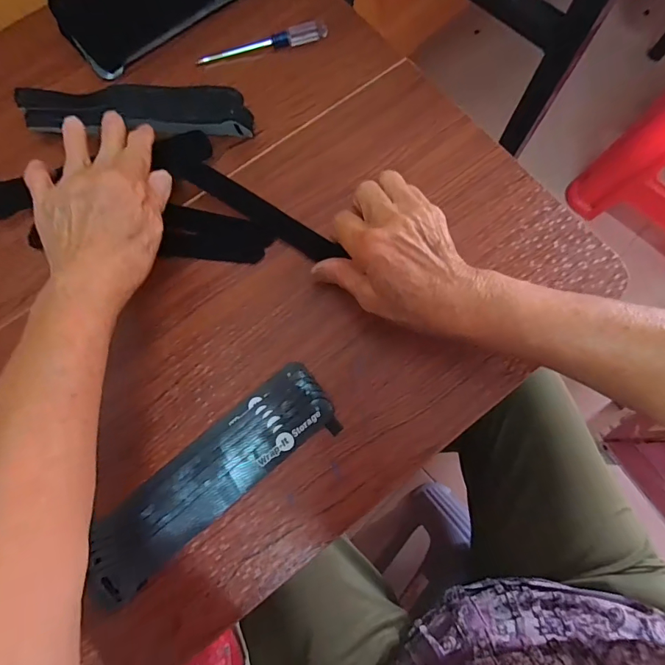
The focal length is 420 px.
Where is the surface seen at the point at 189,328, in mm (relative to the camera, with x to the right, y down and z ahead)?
(-115, -3, 338)

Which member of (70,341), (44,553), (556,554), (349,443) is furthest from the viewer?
(556,554)

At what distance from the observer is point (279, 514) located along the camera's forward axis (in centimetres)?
30.0

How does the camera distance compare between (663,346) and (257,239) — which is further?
(257,239)

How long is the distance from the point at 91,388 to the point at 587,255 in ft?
1.209

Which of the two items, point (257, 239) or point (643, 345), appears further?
point (257, 239)

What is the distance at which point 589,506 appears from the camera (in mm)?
395

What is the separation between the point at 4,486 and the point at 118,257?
0.136 m

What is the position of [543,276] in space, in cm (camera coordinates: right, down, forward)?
(16.9, -4.5, 34.2)

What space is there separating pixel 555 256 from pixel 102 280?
33.3 cm

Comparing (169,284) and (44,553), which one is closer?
(44,553)

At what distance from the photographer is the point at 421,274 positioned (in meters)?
0.273

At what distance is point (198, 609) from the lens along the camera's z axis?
28.2cm

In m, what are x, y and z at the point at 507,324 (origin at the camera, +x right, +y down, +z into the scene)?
(0.108, -0.005, 0.263)

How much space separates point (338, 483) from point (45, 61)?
0.500 meters

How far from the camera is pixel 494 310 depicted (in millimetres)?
265

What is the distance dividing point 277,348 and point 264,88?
25.0 centimetres

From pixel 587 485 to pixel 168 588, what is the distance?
367 mm

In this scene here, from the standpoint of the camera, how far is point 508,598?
0.350 metres

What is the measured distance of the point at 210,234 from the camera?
1.157 feet

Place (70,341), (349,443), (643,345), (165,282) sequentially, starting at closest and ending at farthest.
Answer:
1. (70,341)
2. (643,345)
3. (349,443)
4. (165,282)

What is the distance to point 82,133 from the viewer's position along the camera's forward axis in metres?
0.320

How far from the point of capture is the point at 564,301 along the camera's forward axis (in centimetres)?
26.5
